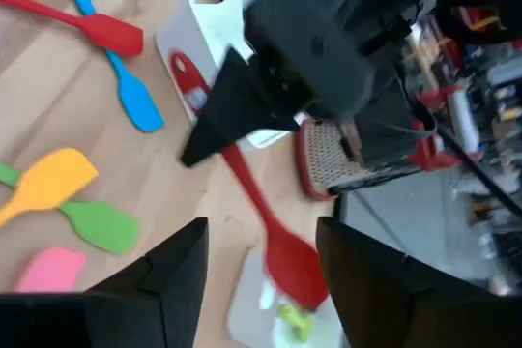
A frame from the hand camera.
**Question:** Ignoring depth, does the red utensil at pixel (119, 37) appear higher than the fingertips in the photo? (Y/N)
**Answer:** Y

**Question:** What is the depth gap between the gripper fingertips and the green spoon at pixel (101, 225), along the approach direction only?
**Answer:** 6.6 in

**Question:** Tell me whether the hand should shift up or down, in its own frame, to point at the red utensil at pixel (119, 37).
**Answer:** up

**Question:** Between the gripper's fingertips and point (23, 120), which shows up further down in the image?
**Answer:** the gripper's fingertips

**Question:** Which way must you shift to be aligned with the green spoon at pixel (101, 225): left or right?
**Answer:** left

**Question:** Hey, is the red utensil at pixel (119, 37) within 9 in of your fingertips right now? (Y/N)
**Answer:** N

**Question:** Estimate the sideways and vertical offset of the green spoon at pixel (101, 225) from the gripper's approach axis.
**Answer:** left: 5.3 in, down: 3.7 in

